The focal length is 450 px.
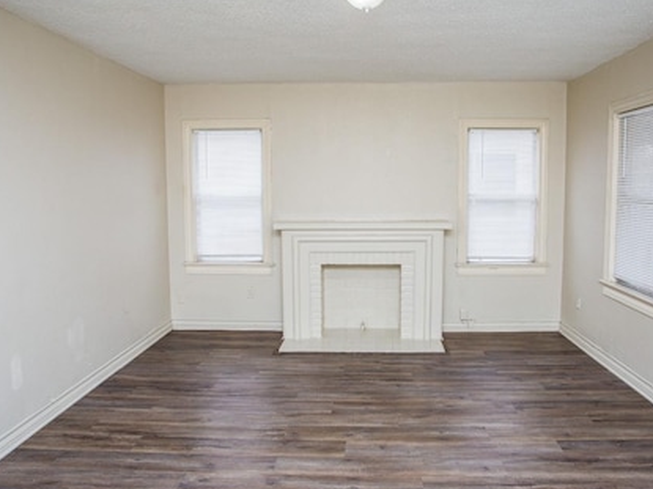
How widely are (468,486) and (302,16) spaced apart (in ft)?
9.02

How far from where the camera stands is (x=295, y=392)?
11.2ft

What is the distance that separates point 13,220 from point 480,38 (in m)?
3.17

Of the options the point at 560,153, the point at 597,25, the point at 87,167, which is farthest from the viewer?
the point at 560,153

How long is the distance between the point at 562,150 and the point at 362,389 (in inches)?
120

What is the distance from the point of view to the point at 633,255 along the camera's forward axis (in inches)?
130

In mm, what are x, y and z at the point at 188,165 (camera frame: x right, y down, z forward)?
(-1394, -812, 4684)

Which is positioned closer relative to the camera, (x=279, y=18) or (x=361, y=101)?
(x=279, y=18)

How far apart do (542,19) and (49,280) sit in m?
3.54

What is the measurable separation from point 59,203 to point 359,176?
2.57 metres

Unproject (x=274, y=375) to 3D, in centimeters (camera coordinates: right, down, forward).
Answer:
(-40, 105, 373)

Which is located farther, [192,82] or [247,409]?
[192,82]

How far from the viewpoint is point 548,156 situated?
170 inches

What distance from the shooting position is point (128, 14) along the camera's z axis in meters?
2.71

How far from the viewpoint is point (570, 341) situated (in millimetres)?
4218

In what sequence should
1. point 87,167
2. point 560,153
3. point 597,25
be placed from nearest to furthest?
1. point 597,25
2. point 87,167
3. point 560,153

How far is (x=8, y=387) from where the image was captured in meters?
2.79

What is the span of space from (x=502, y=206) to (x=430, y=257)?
0.94 meters

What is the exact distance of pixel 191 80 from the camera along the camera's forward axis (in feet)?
14.5

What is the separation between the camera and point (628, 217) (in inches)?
132

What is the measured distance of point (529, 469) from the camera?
239cm

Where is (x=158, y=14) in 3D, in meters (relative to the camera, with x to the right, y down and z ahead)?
(-0.99, -1.37, 2.70)

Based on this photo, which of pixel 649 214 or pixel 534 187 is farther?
pixel 534 187
